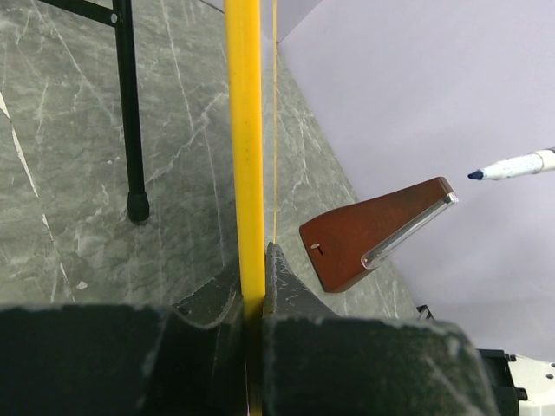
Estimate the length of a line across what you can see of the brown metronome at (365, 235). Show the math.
Real size ~ 20.2 cm
Opposite edges: (312, 262), (453, 192)
Apparent size = sqrt((453 - 312)**2 + (262 - 192)**2) = 157 px
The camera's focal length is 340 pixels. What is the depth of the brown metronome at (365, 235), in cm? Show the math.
Depth = focal length * real size / apparent size = 340 * 20.2 / 157 = 43.7 cm
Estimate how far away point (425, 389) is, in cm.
3.0
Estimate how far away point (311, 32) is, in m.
0.792
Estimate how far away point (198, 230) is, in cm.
35.6
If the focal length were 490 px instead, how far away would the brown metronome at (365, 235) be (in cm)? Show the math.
Depth = focal length * real size / apparent size = 490 * 20.2 / 157 = 63.0 cm
